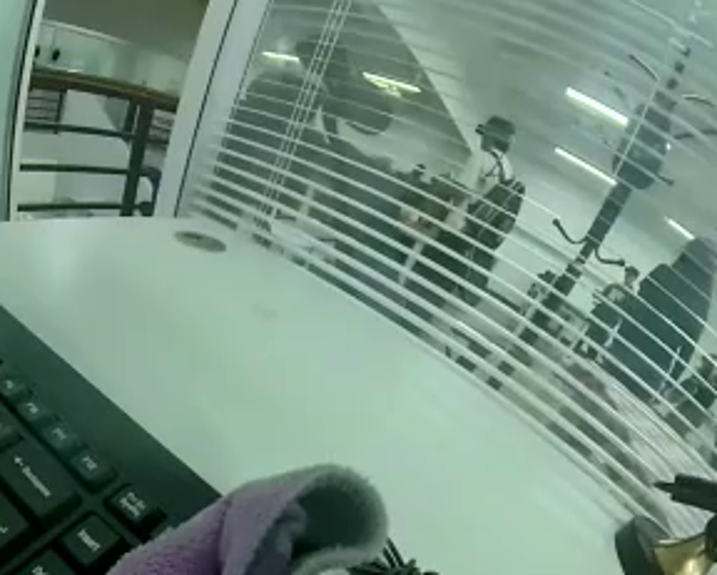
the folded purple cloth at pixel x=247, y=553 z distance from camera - 2.8 inches.
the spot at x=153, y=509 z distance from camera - 3.9 inches.
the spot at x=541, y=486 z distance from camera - 11.8 inches.
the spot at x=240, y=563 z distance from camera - 2.8 inches.
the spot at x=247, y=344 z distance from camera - 11.1 inches.
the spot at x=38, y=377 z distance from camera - 4.9 inches.
